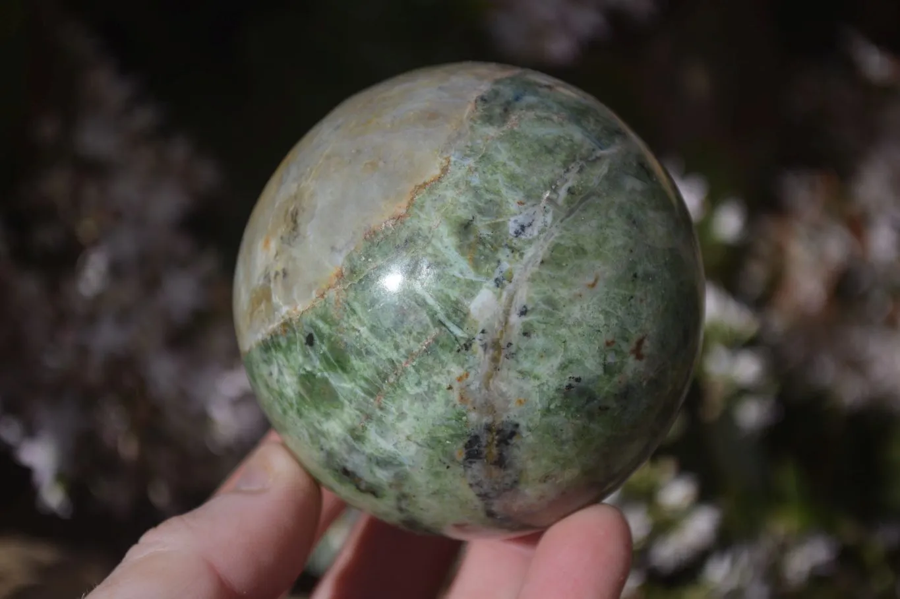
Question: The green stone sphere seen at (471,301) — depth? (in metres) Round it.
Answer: 0.18 metres

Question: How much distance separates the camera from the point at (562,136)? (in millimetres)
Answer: 193 millimetres

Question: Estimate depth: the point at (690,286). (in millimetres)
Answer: 198 millimetres

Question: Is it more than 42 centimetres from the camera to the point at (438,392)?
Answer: no

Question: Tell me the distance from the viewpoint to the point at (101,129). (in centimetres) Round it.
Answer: 26 centimetres

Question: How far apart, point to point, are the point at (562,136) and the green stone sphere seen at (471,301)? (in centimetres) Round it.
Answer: 3 centimetres

